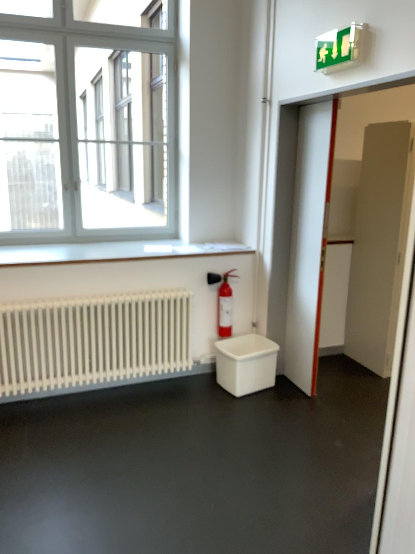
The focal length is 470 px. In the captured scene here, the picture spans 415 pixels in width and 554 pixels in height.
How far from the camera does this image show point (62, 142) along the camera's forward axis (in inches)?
142

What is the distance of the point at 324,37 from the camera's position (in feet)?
8.67

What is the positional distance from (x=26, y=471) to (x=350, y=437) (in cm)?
185

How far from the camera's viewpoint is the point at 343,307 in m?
4.01

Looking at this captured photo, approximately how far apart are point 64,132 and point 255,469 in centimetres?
275

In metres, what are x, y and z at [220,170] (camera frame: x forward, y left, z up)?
(3.83, -0.11, 0.82)

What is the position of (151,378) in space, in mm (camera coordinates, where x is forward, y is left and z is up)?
(3369, 398, -774)

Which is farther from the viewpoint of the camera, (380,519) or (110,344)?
(110,344)

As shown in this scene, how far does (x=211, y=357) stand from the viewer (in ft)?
11.7

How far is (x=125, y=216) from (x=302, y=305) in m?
1.73

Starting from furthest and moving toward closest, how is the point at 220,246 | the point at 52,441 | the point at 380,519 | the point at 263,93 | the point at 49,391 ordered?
the point at 220,246, the point at 263,93, the point at 49,391, the point at 52,441, the point at 380,519

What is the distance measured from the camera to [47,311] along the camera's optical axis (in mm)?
3010

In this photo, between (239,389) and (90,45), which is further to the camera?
(90,45)

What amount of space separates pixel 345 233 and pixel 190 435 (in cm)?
228

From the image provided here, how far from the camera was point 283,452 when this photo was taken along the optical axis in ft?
8.76

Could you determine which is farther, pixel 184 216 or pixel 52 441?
pixel 184 216

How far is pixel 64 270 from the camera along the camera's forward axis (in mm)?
3160

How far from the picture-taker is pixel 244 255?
3.57 meters

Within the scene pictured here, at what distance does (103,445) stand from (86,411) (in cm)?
44

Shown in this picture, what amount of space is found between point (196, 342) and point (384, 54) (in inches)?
85.5

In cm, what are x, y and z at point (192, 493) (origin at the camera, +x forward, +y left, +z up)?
(233, 7, -110)

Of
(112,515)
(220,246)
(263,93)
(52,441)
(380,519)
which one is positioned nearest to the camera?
(380,519)

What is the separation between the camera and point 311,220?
10.2 feet
